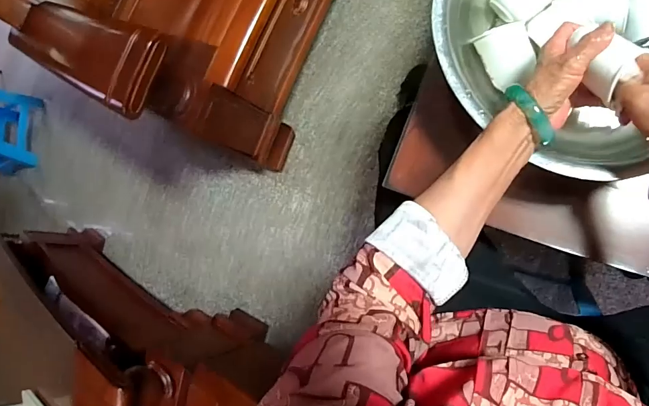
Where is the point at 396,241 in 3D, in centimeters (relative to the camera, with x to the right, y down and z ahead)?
(5.5, 3.0, 31.9)

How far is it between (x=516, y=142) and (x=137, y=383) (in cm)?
75.2

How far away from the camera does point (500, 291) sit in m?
0.497

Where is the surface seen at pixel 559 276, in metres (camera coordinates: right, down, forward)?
(0.509, 0.185, 0.810)

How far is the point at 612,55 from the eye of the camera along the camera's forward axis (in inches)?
10.75

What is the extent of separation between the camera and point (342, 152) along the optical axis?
3.577ft

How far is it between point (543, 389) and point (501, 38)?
367 mm

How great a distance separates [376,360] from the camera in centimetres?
25.0

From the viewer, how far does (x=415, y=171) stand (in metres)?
0.471

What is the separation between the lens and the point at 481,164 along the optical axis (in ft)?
1.060

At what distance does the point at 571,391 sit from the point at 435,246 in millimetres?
155

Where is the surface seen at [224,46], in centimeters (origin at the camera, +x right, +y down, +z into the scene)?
(-22.6, -32.3, 83.1)

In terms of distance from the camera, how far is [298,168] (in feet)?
3.735

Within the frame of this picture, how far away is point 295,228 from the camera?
1.126 m

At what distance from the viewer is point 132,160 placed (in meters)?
1.355
